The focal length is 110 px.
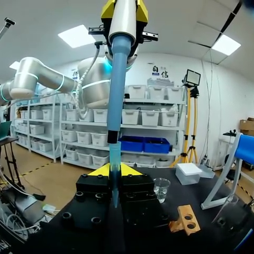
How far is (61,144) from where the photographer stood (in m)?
2.078

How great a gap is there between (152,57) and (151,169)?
8.019 ft

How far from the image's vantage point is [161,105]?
2.102m

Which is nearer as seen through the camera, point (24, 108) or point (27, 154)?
point (27, 154)

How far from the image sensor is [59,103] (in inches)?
88.88

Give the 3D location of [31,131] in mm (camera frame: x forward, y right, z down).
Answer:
(2214, -2551, 147)

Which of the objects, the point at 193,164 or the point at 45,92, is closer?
the point at 193,164

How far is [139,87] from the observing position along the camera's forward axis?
1.721 metres

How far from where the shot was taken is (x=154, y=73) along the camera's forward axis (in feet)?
7.196

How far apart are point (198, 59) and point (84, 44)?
2.706m

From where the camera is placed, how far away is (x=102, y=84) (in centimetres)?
32.0

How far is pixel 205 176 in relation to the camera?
0.434m

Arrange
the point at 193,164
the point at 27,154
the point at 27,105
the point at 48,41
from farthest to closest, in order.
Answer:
1. the point at 27,105
2. the point at 27,154
3. the point at 48,41
4. the point at 193,164

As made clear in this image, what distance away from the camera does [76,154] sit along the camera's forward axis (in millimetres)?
2094

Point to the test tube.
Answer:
[114, 190]

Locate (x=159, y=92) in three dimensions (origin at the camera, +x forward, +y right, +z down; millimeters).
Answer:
(1718, 541, -560)

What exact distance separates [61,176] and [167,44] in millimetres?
3298

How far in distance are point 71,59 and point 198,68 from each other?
10.783 feet
